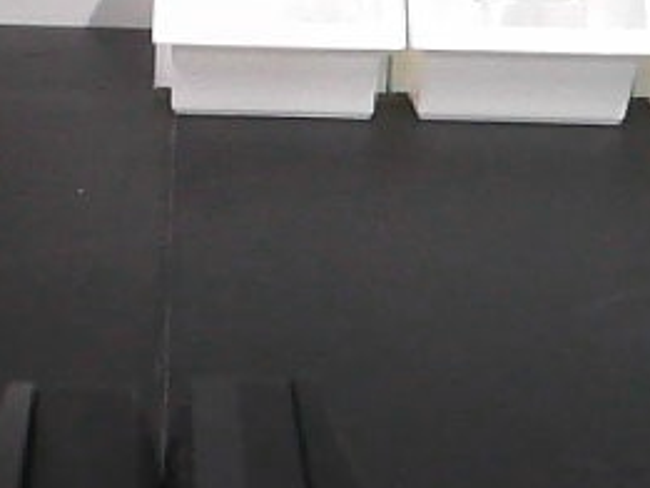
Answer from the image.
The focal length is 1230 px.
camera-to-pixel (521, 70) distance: 30.3 inches
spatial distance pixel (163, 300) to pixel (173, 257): 1.6 inches
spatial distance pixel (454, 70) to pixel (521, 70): 1.6 inches
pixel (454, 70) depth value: 30.1 inches
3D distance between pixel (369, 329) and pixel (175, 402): 4.1 inches
